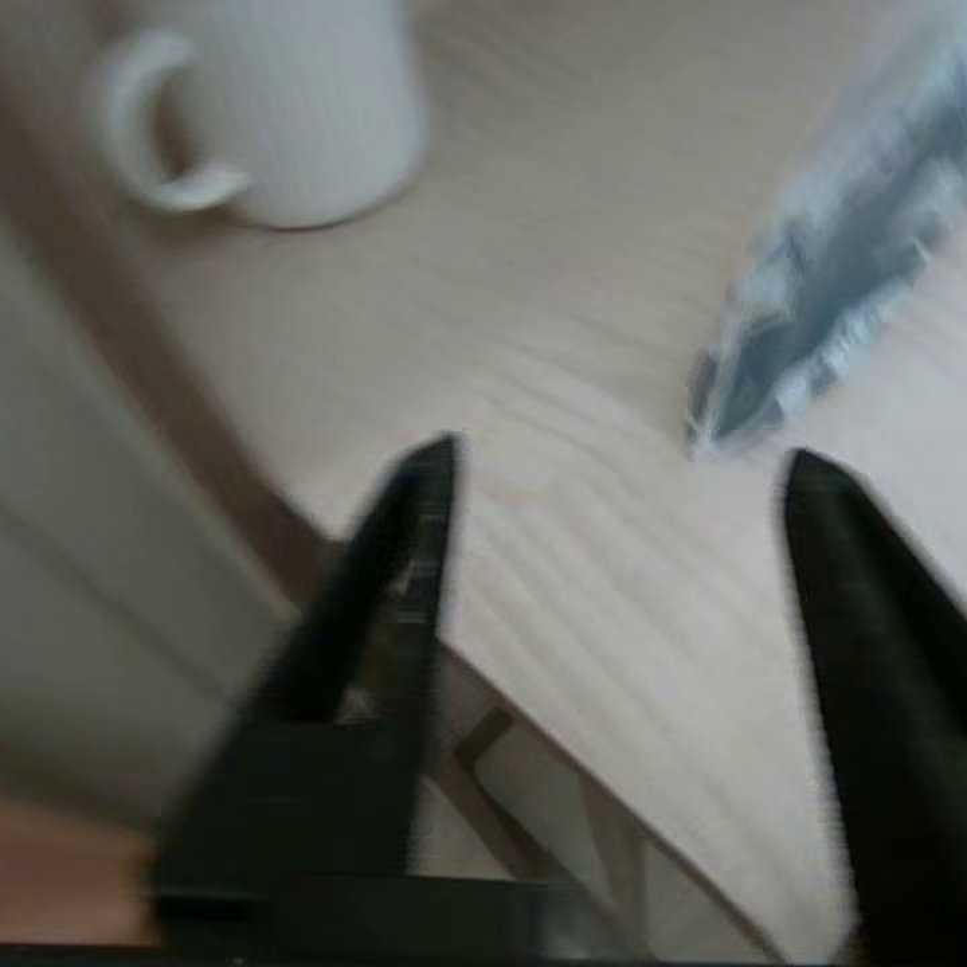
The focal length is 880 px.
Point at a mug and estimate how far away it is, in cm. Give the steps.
Position in the image: (294, 69)
Opposite edges: (96, 114), (426, 114)
Span in the image = 426 − 96 = 330 px
Actual span ≈ 11.6 cm
Distance from the camera = focal length × actual span ÷ span in the image = 880 × 11.6 ÷ 330 = 30.9 cm
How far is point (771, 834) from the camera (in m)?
0.206
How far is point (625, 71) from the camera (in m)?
0.368
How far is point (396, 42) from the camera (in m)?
0.306
